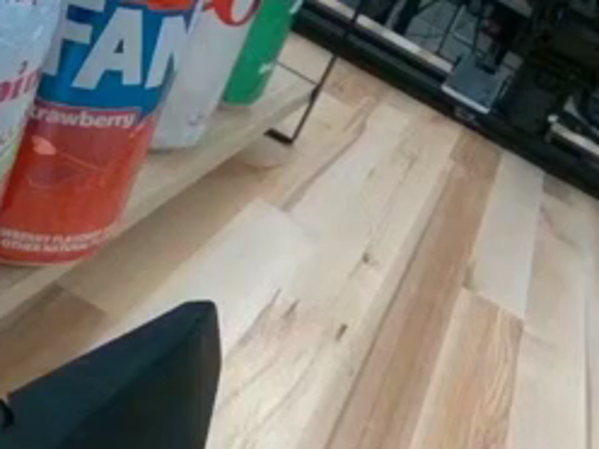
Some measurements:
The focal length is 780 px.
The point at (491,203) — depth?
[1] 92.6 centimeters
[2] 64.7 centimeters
2

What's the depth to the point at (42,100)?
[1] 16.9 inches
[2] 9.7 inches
2

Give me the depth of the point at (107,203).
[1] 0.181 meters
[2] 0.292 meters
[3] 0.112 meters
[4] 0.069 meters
2

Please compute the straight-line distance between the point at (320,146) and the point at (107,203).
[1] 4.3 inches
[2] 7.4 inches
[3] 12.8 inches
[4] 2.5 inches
3

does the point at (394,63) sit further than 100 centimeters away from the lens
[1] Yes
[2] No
2

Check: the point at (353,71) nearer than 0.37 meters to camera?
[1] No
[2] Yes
1

